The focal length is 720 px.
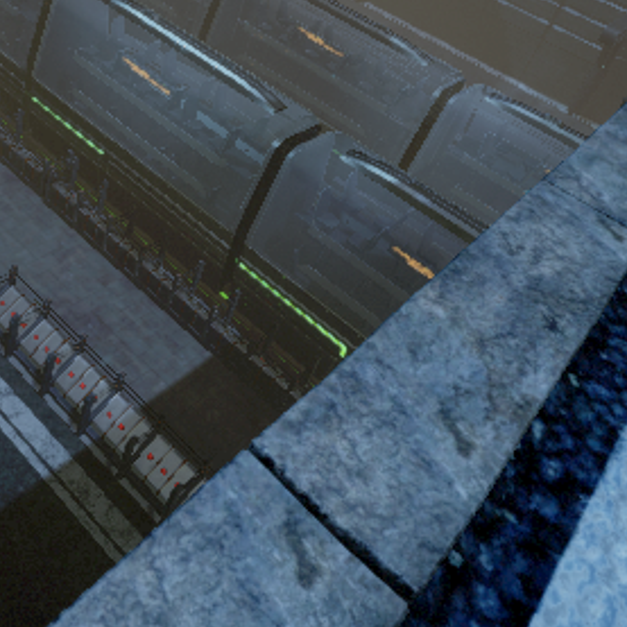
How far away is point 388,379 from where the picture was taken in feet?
4.16

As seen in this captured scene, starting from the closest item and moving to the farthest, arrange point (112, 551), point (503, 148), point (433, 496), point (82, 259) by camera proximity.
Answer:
point (433, 496)
point (112, 551)
point (82, 259)
point (503, 148)

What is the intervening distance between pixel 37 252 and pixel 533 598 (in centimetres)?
1802

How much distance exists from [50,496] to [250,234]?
7.15 metres

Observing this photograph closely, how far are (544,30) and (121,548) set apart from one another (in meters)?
30.9

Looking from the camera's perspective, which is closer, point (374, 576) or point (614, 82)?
point (374, 576)

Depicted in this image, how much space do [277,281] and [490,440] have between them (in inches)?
636

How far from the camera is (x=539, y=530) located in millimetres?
1235

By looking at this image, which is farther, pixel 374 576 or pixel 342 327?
pixel 342 327

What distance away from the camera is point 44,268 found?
17251 mm

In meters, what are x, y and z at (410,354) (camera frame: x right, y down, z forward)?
(0.16, 0.06, 1.33)

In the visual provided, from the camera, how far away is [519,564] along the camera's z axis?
1.18 metres

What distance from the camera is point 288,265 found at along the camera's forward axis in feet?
60.7

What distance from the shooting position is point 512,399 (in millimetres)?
1337

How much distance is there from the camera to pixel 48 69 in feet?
63.1

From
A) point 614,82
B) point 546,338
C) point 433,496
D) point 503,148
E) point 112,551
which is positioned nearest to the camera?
point 433,496

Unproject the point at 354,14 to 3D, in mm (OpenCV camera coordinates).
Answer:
(1259, -9247, 21647)

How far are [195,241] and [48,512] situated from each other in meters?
7.53

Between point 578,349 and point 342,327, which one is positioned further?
point 342,327

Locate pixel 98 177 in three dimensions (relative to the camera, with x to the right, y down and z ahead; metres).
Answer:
(-6.11, -3.85, 19.56)

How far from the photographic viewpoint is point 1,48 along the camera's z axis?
19.5 meters

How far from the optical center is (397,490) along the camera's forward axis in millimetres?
1118

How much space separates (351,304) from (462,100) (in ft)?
27.2
